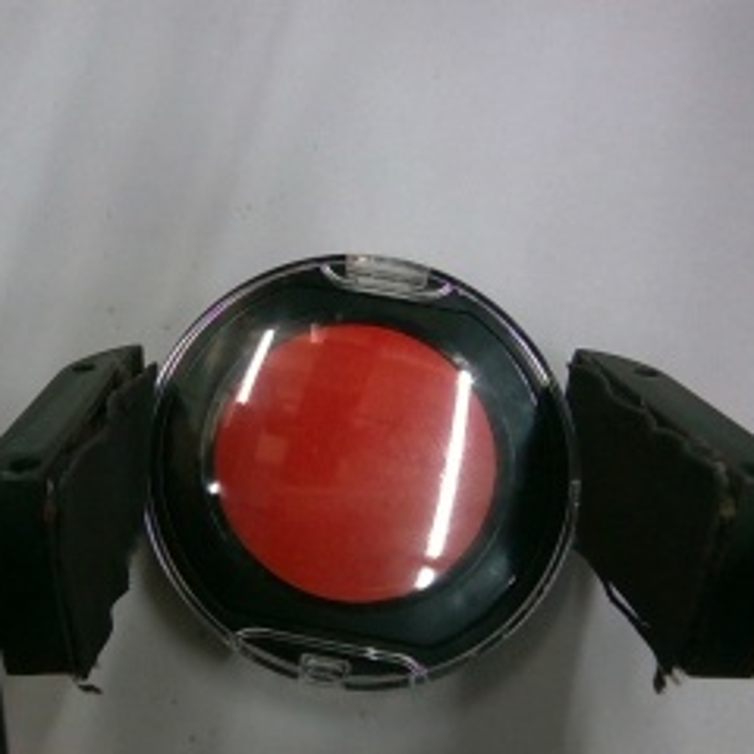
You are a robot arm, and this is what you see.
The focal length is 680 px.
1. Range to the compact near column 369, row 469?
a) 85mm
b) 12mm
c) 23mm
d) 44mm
a)
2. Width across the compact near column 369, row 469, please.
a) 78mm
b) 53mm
b)
